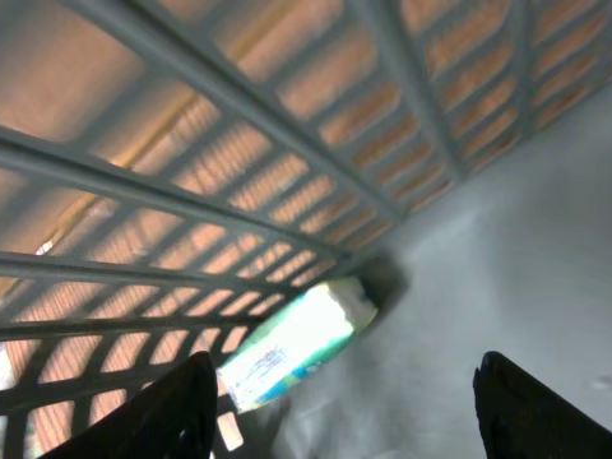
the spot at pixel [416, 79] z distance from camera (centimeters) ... 11.7
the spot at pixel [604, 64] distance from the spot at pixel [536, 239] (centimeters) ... 8.3
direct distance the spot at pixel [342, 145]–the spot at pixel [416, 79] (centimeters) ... 3.0
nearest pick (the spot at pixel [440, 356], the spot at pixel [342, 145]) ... spot at pixel [342, 145]
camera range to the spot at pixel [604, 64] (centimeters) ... 16.2
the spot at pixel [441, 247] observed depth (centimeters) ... 21.8
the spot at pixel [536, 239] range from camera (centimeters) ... 19.7
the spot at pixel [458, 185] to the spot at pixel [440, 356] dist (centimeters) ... 9.0
